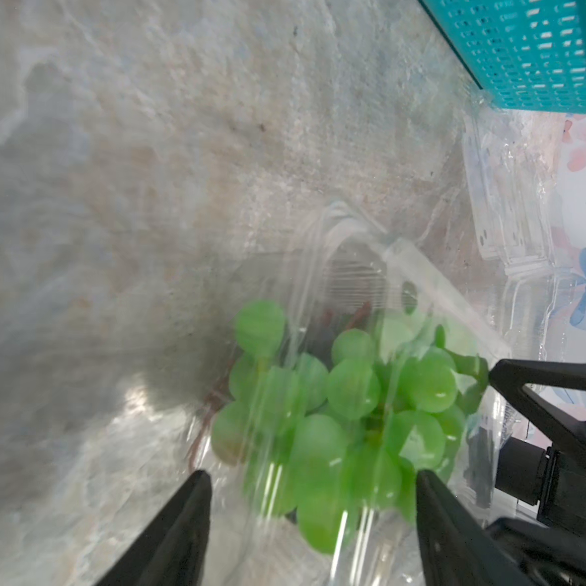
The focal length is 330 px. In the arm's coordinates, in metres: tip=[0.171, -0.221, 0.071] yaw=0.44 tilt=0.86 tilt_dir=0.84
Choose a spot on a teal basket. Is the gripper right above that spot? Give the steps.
Teal basket: at (568, 52)
Spot straight below the gripper: (210, 410)
Error right in the image ≈ 0.208 m
Error up in the image ≈ 0.167 m
Image right, in the arm's axes = (cos(yaw), sin(yaw)) = (cos(0.44), sin(0.44)) = (0.905, 0.426)
Image up, in the arm's axes = (-sin(yaw), cos(yaw)) = (-0.426, 0.905)
Move = error right * image right + error up * image up = 0.208 * (0.905, 0.426) + 0.167 * (-0.426, 0.905) = (0.117, 0.240) m
New position = tip + move = (0.171, -0.221) + (0.117, 0.240) = (0.288, 0.019) m
Length of the move = sqrt(0.117^2 + 0.240^2) = 0.267 m
Lined up (within 0.02 m)? 0.267 >= 0.02, so no
